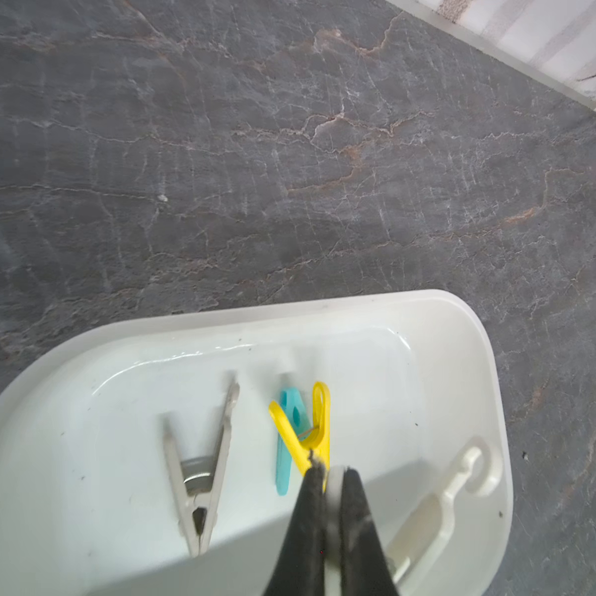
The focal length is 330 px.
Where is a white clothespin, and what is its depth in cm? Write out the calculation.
Pixel: (197, 475)
Edge pixels: (166, 460), (224, 470)
Size in pixels = √((224 - 166)² + (470 - 460)²) = 59 px
Physical size ≈ 2.9 cm
Distance from the camera = focal length × physical size / size in pixels = 330 × 2.9 / 59 = 16.2 cm
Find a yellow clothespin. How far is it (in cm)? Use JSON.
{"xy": [313, 443], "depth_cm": 18.8}
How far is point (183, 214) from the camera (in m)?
0.19
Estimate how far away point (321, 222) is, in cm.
23.7
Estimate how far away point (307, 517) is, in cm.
7.3
